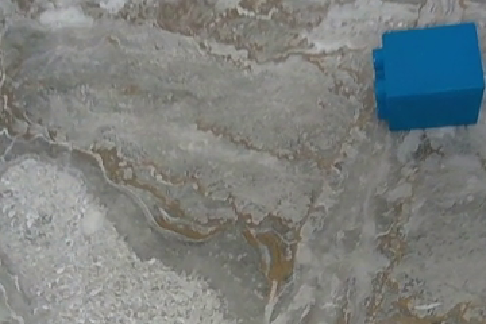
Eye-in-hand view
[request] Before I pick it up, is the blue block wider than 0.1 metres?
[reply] No.
